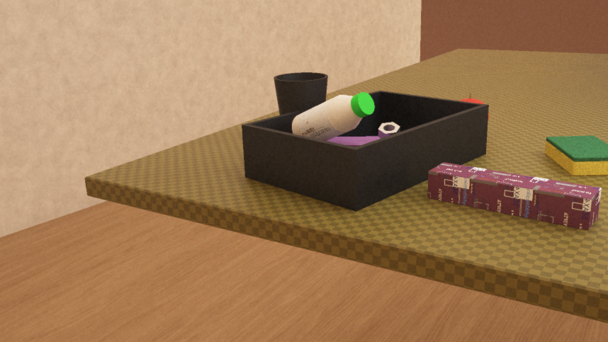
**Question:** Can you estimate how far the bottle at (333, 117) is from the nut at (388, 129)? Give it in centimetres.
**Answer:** ~9.7 centimetres

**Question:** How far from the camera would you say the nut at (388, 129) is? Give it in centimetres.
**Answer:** ~85.0 centimetres

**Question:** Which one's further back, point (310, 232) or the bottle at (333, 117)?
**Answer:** The bottle at (333, 117)

